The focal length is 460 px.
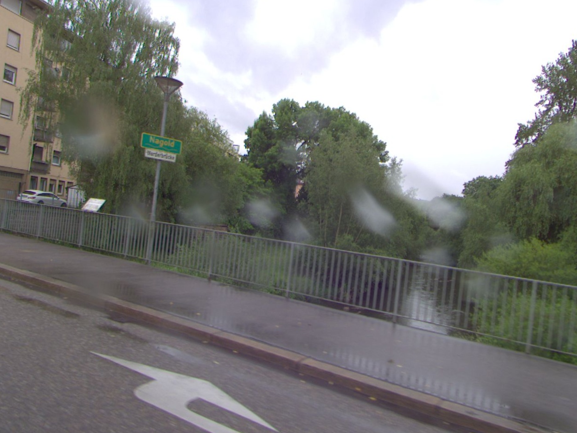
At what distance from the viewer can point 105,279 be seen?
8.50 meters

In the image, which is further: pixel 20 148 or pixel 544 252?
pixel 20 148

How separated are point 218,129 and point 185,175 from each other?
289 inches

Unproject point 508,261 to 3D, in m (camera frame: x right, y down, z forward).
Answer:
(13.31, 2.63, 26.74)

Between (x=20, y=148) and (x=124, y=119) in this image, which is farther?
(x=20, y=148)

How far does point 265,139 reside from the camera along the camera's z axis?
72992 millimetres

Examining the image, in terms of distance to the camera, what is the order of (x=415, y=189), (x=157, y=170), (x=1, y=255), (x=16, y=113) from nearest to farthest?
(x=1, y=255) → (x=157, y=170) → (x=415, y=189) → (x=16, y=113)

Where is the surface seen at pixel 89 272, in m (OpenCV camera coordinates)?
(-3.76, 1.04, 8.94)

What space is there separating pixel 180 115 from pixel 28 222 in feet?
79.9

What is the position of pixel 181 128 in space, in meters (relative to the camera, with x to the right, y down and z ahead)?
(-8.35, -6.65, 36.89)

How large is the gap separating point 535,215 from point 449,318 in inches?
1712

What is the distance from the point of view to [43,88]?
35094mm

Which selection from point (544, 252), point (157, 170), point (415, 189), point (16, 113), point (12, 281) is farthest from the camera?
point (16, 113)

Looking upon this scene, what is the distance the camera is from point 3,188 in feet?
137

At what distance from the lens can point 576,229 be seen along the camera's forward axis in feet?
142

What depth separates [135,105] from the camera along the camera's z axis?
103 ft

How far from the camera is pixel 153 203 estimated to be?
42514mm

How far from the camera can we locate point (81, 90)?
100 feet

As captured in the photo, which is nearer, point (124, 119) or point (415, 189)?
point (124, 119)

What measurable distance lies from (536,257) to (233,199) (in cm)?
2954

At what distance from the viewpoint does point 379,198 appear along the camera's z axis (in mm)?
41431

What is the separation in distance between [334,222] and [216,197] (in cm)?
1235

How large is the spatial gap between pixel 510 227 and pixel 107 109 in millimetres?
39405
